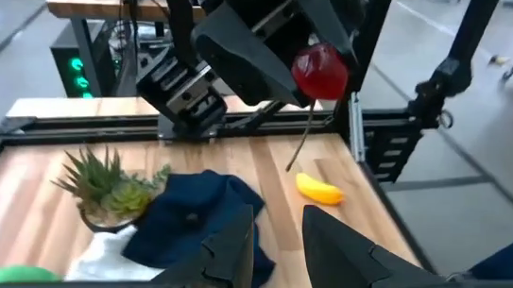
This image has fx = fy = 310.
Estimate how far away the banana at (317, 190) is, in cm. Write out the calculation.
True size ~ 9.1 cm
Opposite edges: (296, 181), (341, 200)
Apparent size = sqrt((341 - 296)**2 + (200 - 181)**2) = 49 px
Distance from the camera = focal length * true size / apparent size = 310 * 9.1 / 49 = 57.6 cm
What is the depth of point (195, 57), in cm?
19.4
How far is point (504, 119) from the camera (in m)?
2.698
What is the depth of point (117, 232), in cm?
43.6
